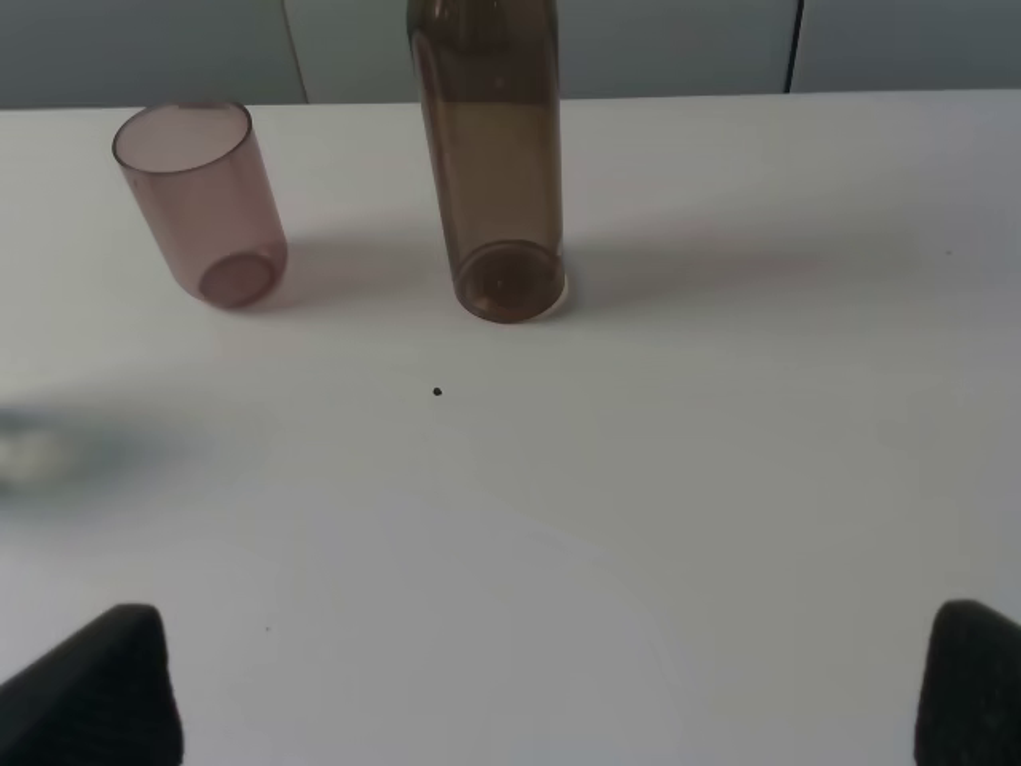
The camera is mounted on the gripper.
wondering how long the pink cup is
10.4 centimeters end to end.
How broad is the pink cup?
roughly 6.1 centimeters
